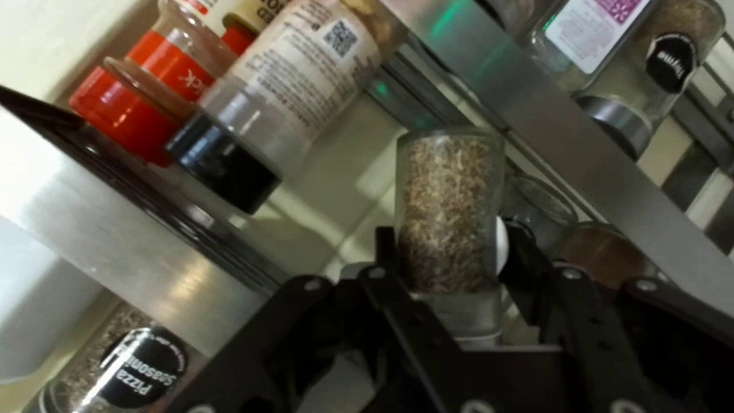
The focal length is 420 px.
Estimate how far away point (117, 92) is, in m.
0.159
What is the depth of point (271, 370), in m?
0.089
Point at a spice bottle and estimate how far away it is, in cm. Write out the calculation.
Location: (291, 84)
Edge pixels: (245, 54), (329, 123)
Size in pixels = √((329 - 245)² + (123 - 54)²) = 109 px
Real size ≈ 3.9 cm
Distance = focal length × real size / size in pixels = 420 × 3.9 / 109 = 15.0 cm
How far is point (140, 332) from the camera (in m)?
0.160
